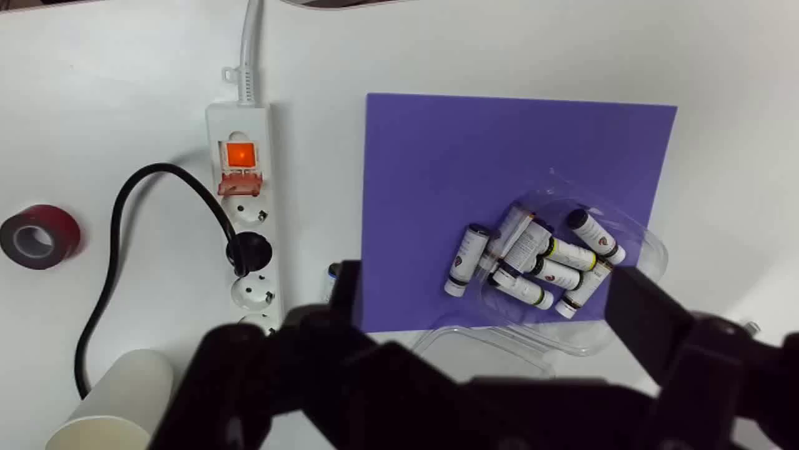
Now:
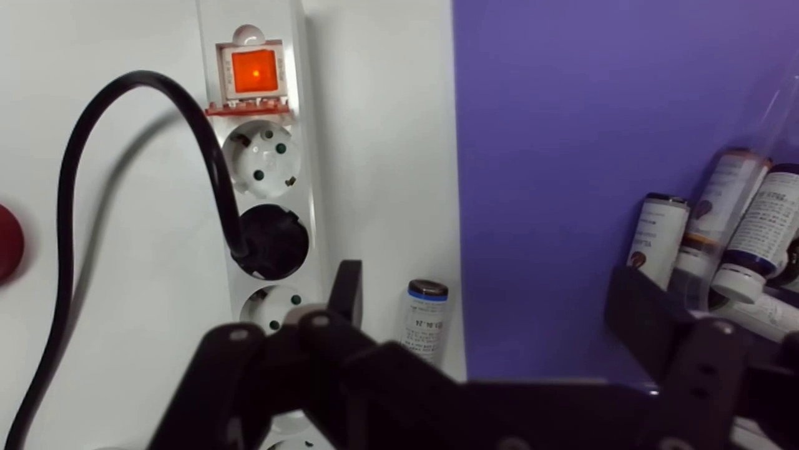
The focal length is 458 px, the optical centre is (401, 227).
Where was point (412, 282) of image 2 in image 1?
[330, 267]
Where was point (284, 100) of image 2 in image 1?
[259, 174]
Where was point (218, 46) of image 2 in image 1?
[219, 141]
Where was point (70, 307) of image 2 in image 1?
[117, 271]
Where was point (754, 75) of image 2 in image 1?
[539, 160]
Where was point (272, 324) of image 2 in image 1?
[247, 289]
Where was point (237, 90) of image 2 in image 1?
[230, 164]
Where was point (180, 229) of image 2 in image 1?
[185, 230]
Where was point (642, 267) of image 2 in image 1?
[458, 266]
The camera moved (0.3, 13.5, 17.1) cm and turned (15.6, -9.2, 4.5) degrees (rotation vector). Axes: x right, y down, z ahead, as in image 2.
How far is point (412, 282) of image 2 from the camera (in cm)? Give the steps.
In image 1: (330, 267)
Lens distortion: small
Without the rotation = (330, 267) rotated by (-15.6, 9.2, -4.5) degrees = (411, 401)
Disparity in y = 401 − 282 = 119 px
Pixels from centre = 401 − 227 = 174 px
Depth = (focal length × move down − pixels from centre × move ahead) ÷ disparity = (458 × 13.5 − 174 × 17.1) ÷ 119 = (6183 − 2975.4) ÷ 119 = 3207.6 ÷ 119 = 27.0 cm
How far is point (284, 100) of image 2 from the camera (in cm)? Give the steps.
In image 1: (259, 174)
Lens distortion: small
Without the rotation = (259, 174) rotated by (-15.6, 9.2, -4.5) degrees = (337, 308)
Disparity in y = 308 − 100 = 208 px
Pixels from centre = 308 − 227 = 81 px
Depth = (focal length × move down − pixels from centre × move ahead) ÷ disparity = (458 × 13.5 − 81 × 17.1) ÷ 208 = (6183 − 1385.1) ÷ 208 = 4797.9 ÷ 208 = 23.1 cm
